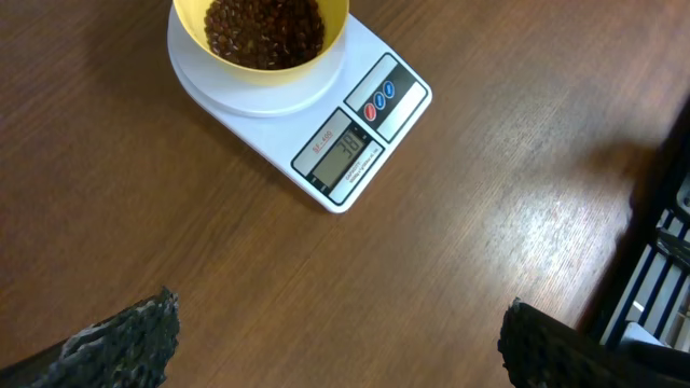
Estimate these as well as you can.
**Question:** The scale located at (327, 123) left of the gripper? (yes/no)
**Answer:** yes

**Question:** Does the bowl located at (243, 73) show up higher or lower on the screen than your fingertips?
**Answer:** higher

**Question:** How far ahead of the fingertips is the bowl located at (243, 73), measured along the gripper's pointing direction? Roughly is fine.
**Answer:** 0.18 metres

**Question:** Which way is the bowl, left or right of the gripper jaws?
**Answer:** left

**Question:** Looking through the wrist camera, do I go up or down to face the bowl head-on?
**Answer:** up

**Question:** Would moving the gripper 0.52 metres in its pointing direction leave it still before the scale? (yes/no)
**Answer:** no

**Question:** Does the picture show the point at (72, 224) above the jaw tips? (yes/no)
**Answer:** yes

